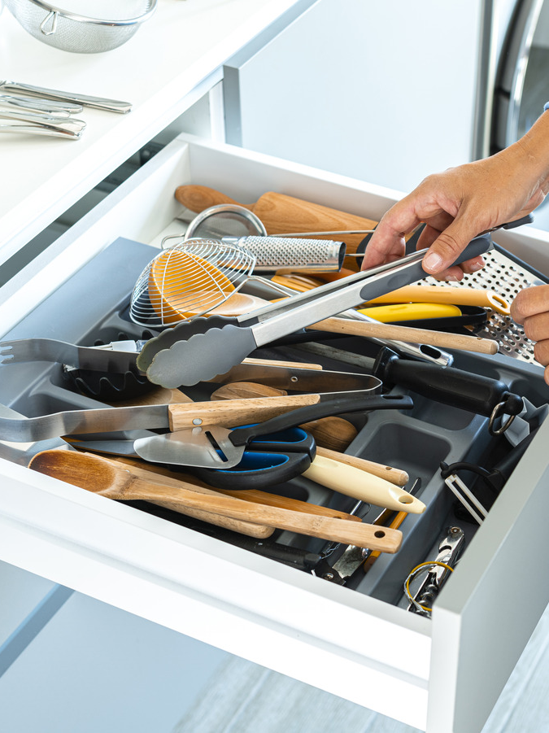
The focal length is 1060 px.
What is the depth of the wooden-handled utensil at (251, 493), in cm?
80.4
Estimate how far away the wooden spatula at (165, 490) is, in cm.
75.9
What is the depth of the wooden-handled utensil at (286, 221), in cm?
108.0
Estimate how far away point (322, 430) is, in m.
0.88
